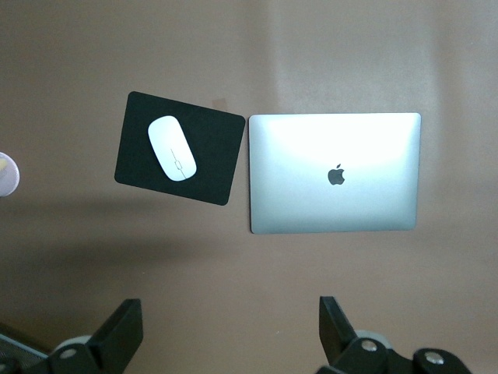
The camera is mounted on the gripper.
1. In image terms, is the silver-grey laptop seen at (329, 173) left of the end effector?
no
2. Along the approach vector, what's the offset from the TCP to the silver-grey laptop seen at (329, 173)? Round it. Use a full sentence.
Along the gripper's pointing direction, the silver-grey laptop seen at (329, 173) lies ahead of the fingertips by 38 centimeters.
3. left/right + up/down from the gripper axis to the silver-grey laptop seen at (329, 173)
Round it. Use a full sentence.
To line the gripper up with the silver-grey laptop seen at (329, 173) in its own frame, it should move 15 centimeters right and 6 centimeters up.
